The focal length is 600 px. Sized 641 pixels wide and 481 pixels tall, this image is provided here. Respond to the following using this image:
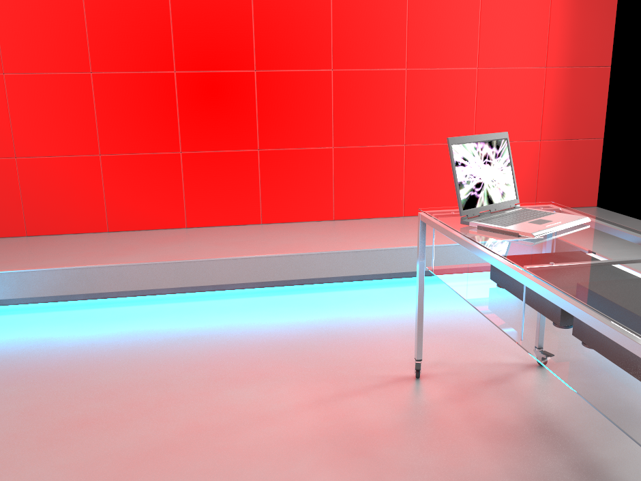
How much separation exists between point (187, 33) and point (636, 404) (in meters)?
3.30

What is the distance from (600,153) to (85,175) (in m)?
3.58

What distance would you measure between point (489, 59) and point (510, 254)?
9.25 ft

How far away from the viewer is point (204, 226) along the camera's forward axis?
4.04 meters

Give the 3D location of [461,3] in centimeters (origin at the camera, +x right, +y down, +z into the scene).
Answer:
(92, -155, 398)

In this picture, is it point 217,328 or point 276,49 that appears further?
point 276,49

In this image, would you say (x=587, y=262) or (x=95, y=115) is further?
(x=95, y=115)

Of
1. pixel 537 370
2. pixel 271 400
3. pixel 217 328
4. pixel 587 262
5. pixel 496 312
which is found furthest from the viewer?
pixel 217 328

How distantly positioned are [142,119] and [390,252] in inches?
69.6

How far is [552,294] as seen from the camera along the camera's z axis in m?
1.39

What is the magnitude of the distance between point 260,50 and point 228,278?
1.51 metres

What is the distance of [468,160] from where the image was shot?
2034 millimetres

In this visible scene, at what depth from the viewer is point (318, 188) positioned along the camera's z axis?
411 cm

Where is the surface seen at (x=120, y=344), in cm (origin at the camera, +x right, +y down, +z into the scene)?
(-93, 48, 280)

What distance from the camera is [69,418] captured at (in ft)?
7.13

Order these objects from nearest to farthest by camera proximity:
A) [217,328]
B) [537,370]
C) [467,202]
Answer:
[467,202] → [537,370] → [217,328]

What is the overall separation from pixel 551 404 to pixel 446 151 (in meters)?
2.33

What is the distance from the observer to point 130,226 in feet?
13.0

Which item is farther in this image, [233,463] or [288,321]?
[288,321]

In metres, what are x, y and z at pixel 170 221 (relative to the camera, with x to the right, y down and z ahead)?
(-0.99, -0.13, 3.99)

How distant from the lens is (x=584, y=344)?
1562mm

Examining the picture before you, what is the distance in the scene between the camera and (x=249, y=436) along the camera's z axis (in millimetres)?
2041

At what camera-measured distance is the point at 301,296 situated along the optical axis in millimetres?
3418
